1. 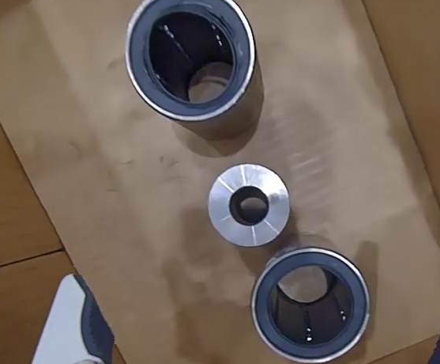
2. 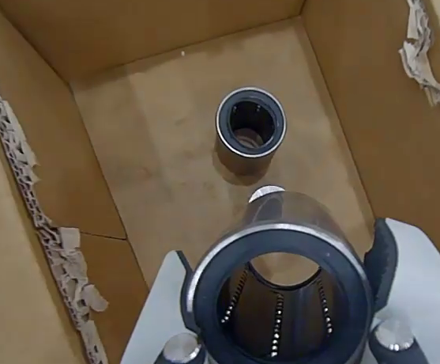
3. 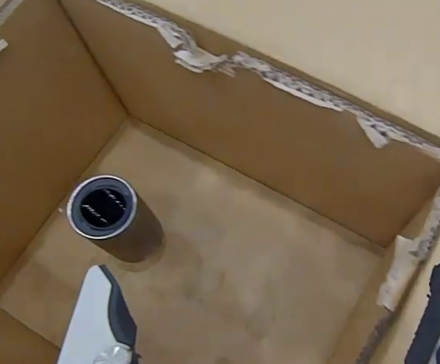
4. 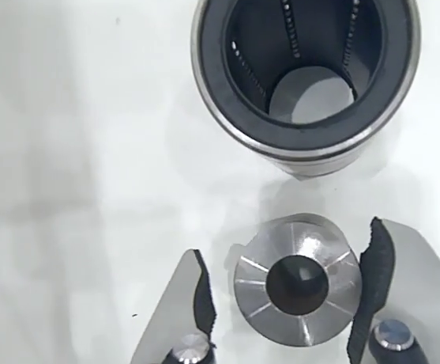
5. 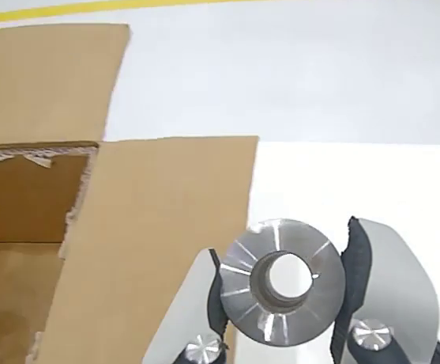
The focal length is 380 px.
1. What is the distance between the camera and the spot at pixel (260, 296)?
11 cm.
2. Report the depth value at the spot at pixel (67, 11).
216 cm.
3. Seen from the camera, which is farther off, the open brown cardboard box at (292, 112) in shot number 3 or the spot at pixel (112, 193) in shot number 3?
The spot at pixel (112, 193) in shot number 3.
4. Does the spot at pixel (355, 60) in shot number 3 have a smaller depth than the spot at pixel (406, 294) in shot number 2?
No.
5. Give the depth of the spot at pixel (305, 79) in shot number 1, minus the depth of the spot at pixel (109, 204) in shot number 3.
-9 cm.
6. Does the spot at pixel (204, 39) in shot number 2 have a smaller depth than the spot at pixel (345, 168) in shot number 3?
No.
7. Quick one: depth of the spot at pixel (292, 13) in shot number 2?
37 cm.
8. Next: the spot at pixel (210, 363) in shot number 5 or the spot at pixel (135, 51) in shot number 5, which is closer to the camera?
The spot at pixel (210, 363) in shot number 5.
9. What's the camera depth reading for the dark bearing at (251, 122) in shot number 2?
32 cm.
